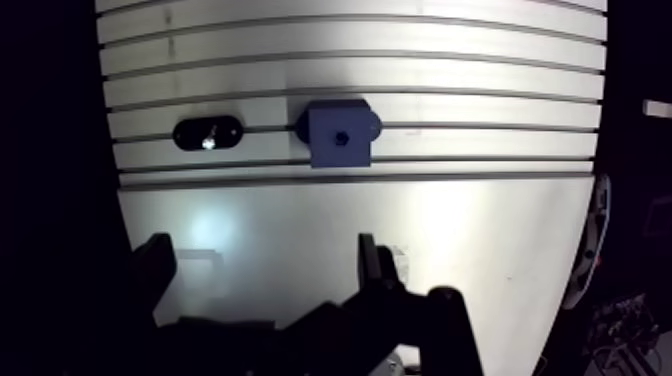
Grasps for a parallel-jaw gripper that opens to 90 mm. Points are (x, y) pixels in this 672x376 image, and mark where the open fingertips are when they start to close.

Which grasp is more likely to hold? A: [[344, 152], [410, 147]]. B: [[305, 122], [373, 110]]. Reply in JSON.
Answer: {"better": "B", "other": "finger_hits_object"}

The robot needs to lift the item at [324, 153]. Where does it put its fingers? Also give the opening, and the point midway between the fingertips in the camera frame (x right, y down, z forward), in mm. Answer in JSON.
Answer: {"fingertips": [[304, 134], [374, 131]], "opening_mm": 90, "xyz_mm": [10, -84, 487]}

